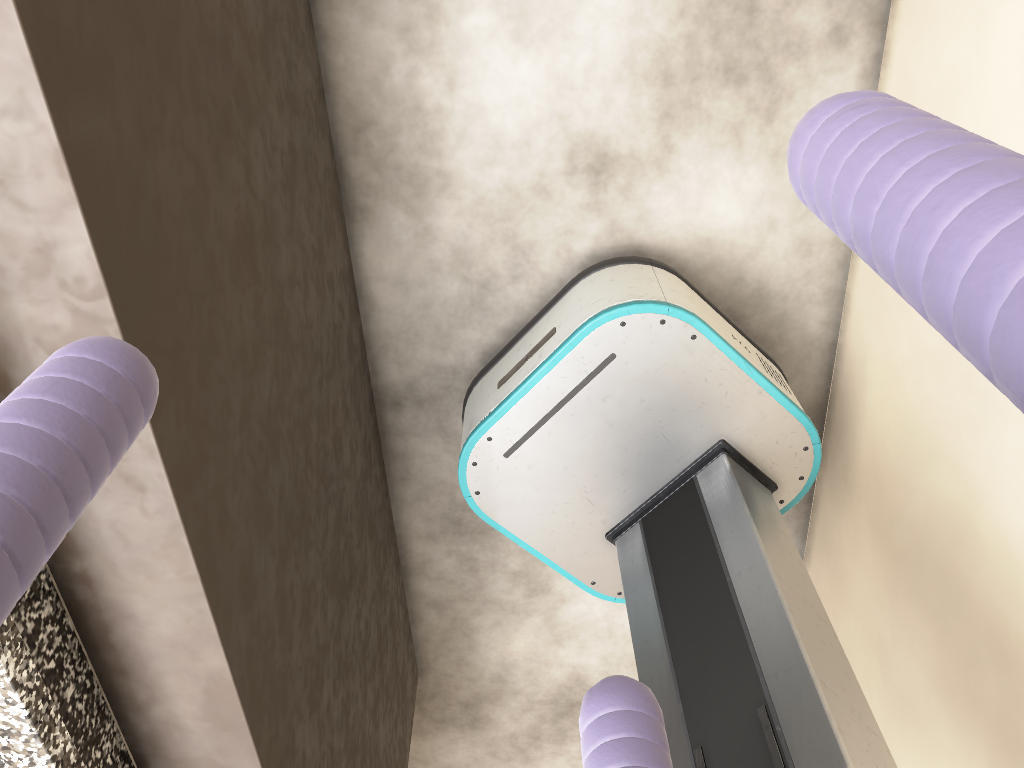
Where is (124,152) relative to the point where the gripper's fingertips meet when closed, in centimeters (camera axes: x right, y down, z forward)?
(-29.6, -18.4, 47.8)

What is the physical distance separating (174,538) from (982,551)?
3.170 feet

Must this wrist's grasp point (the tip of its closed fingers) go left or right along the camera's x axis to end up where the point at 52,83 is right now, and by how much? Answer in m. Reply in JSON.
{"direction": "left", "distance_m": 0.299}

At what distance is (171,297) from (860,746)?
81.4 cm

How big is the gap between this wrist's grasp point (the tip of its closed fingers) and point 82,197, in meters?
0.527

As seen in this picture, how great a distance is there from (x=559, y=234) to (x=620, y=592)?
64.2 cm

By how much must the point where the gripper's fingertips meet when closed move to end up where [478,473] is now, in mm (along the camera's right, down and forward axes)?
(-56, 137, 1187)

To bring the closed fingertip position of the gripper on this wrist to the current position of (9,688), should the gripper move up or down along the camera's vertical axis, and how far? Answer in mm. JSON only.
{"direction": "down", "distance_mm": 226}

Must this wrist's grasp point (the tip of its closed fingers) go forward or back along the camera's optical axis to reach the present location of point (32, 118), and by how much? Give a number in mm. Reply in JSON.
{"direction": "forward", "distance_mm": 384}

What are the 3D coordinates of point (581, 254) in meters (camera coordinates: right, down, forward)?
(0.121, -0.225, 1.416)

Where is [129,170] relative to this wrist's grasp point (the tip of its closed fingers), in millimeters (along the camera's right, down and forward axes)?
(-295, -172, 485)

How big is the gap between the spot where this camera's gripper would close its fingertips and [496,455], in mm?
1175

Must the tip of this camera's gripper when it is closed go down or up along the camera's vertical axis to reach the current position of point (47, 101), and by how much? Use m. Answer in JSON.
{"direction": "up", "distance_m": 0.189}

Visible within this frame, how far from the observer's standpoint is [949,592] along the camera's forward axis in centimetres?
114.1

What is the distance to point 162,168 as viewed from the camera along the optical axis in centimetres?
68.4

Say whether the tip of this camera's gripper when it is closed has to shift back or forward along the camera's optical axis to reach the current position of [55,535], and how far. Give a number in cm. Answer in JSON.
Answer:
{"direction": "back", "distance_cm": 4.2}

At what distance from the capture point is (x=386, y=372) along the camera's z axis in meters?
1.528

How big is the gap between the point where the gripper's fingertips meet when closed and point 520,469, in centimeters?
119.1

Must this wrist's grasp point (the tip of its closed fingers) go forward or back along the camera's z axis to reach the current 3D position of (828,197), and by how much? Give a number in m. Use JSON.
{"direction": "back", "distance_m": 0.045}

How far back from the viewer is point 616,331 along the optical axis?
47.35 inches
